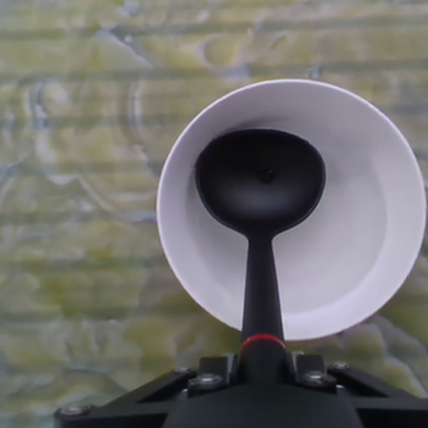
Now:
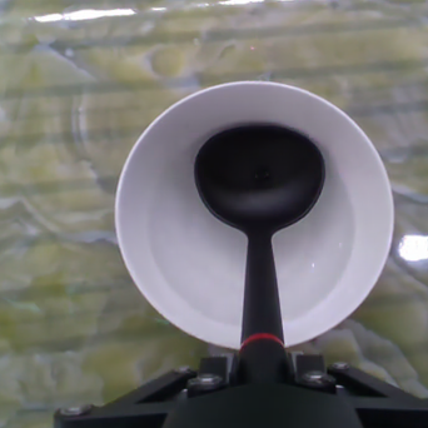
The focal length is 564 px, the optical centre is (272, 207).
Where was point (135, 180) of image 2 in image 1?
[178, 170]
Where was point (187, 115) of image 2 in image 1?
[230, 109]
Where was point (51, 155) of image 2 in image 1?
[108, 137]
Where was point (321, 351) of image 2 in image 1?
[346, 344]
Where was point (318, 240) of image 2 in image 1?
[352, 236]
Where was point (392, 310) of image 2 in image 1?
[421, 310]
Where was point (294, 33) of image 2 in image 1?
[347, 26]
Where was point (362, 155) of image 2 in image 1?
[399, 158]
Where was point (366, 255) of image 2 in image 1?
[395, 257]
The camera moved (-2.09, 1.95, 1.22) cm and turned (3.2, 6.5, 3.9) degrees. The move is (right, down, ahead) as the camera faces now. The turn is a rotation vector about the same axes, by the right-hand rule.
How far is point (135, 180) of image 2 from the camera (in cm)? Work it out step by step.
Match in image 1: (178, 170)
Lens distortion: small
Without the rotation = (178, 170) rotated by (-3.2, -6.5, -3.9) degrees = (110, 210)
Shift in y = 210 - 180 = 30 px
Pixels from centre = 210 - 207 = 3 px
Depth = (focal length * move down - pixels from centre * move ahead) / shift = (564 * 1.95 - 3 * 1.22) / 30 = (1099.8 - 3.66) / 30 = 1096.14 / 30 = 36.5 cm
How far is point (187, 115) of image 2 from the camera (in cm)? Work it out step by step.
Match in image 1: (230, 109)
Lens distortion: small
Without the rotation = (230, 109) rotated by (-3.2, -6.5, -3.9) degrees = (160, 145)
Shift in y = 145 - 115 = 30 px
Pixels from centre = 145 - 207 = -62 px
Depth = (focal length * move down - pixels from centre * move ahead) / shift = (564 * 1.95 - (-62) * 1.22) / 30 = (1099.8 - (-75.64)) / 30 = 1175.44 / 30 = 39.2 cm
